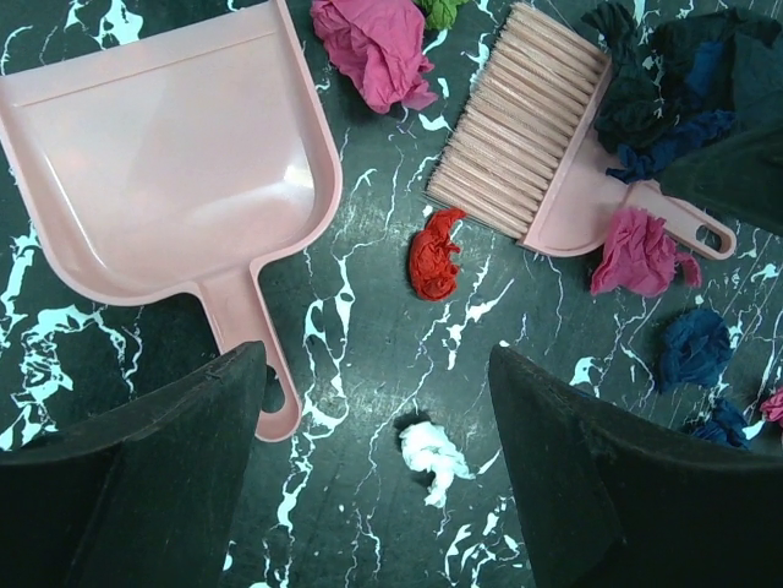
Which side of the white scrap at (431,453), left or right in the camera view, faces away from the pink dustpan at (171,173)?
right
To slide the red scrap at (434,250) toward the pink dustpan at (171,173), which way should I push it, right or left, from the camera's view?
left
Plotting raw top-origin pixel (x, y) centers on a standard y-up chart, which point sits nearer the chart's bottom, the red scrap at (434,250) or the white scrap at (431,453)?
the red scrap
